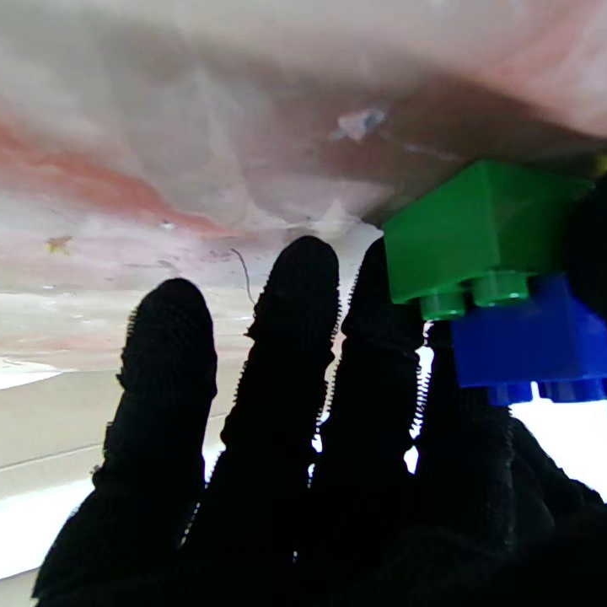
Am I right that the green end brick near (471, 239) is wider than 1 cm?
Yes
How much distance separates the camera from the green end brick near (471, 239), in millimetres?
80 mm
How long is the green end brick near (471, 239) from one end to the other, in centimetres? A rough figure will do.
4 cm
